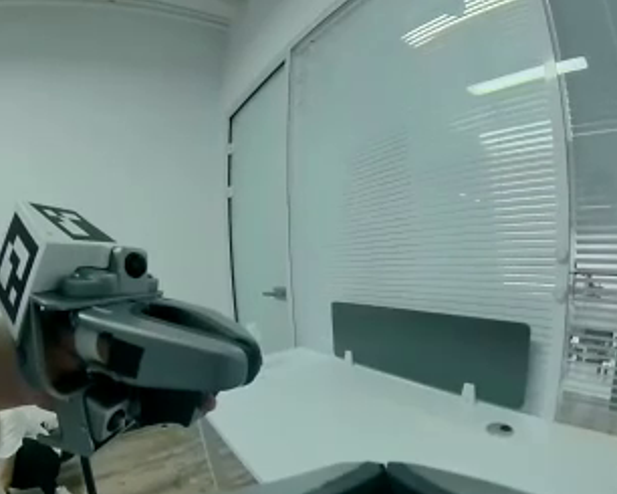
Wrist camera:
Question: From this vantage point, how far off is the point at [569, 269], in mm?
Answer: I'd say 535 millimeters.

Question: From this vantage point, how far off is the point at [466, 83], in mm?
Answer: I'd say 795 millimeters.

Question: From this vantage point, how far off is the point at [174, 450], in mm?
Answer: I'd say 1712 millimeters.

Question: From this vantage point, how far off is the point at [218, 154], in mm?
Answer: I'd say 2564 millimeters.

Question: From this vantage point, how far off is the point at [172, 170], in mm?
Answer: I'd say 2386 millimeters.

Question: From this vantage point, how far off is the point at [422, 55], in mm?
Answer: I'd say 934 millimeters.

